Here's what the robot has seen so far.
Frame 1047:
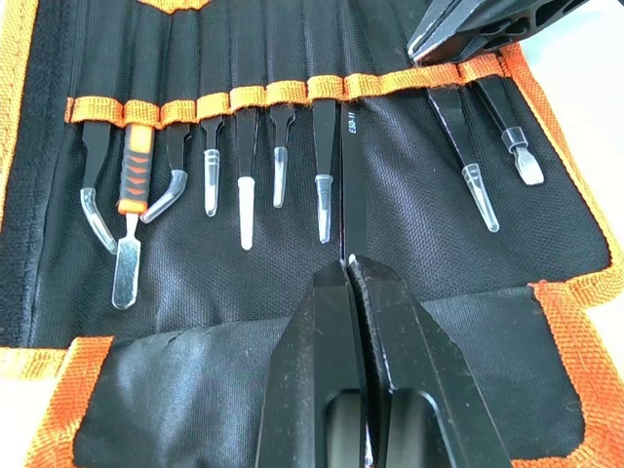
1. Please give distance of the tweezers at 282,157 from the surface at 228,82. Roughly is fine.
5 cm
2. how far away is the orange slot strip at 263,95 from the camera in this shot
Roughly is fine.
15 cm
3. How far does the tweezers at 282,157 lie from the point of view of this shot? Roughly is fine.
14 cm
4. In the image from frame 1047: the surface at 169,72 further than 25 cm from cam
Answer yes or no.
no
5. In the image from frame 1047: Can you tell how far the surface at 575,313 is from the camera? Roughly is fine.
11 cm
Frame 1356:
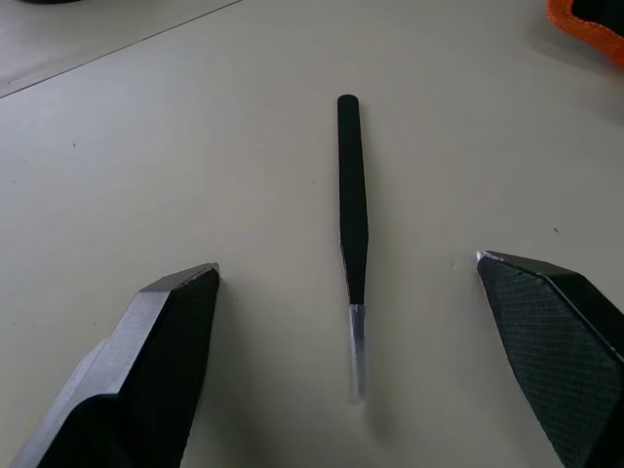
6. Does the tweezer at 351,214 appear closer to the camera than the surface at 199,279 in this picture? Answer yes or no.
no
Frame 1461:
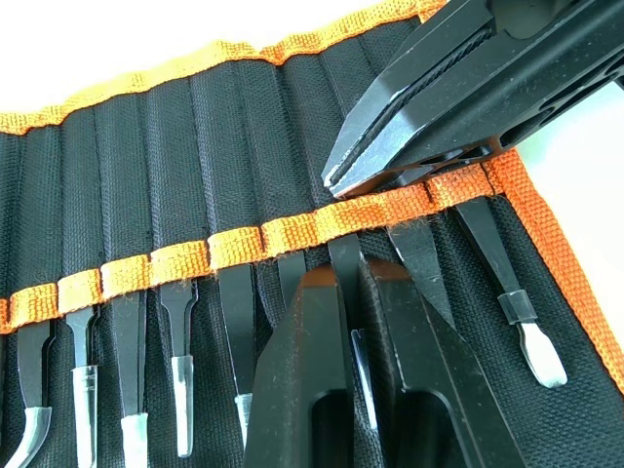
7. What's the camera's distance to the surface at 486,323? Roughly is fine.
9 cm
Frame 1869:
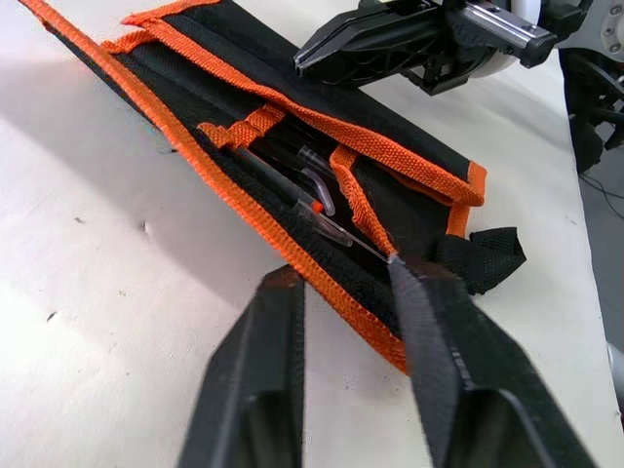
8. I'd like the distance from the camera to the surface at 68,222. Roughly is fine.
11 cm
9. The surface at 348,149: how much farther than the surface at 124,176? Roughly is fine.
3 cm
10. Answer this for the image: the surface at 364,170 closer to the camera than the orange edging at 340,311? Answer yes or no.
no
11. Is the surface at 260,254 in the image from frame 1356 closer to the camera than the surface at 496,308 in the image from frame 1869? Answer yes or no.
yes
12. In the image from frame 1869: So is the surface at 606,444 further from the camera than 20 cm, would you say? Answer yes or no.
no
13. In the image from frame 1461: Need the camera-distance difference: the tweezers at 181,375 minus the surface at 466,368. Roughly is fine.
4 cm
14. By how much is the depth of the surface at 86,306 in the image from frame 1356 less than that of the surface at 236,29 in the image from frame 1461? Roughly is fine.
3 cm
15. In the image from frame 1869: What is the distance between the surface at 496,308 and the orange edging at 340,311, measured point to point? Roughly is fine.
8 cm
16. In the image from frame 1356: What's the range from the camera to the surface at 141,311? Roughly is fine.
7 cm
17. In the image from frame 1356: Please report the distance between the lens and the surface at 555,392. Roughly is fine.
7 cm
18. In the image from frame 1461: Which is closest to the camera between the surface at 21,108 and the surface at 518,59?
the surface at 518,59
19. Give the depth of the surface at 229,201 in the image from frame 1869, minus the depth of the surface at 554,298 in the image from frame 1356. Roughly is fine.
4 cm
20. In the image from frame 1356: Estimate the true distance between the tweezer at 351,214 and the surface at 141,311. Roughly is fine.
6 cm
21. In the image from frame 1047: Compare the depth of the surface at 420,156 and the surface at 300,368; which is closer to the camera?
the surface at 300,368
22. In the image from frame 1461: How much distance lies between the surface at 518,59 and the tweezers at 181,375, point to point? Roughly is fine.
10 cm
